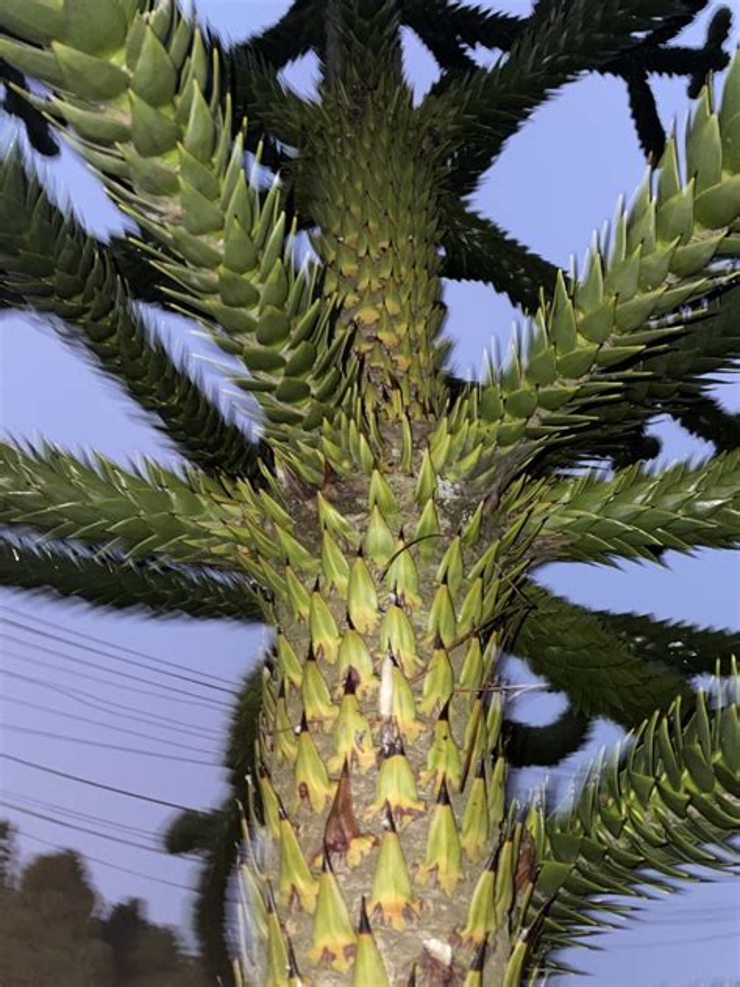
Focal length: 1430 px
the leaf spike located at (331, 923) actual length: 42 mm.
